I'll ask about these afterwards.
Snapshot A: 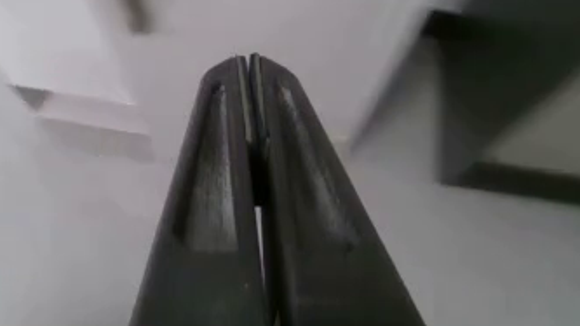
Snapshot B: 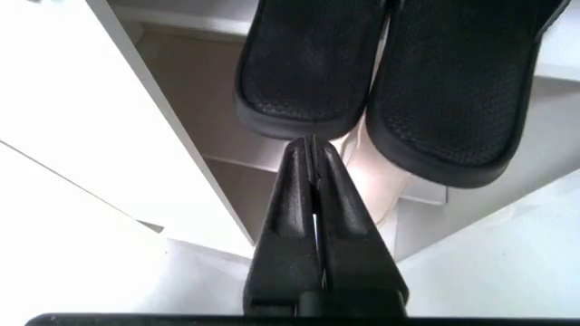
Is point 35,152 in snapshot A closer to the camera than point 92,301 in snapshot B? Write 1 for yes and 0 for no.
0
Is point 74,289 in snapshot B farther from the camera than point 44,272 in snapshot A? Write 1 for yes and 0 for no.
0
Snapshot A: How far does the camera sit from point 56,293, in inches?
34.8 inches
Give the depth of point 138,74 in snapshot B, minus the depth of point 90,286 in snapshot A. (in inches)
-23.5 inches
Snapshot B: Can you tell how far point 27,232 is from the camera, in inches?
29.8 inches
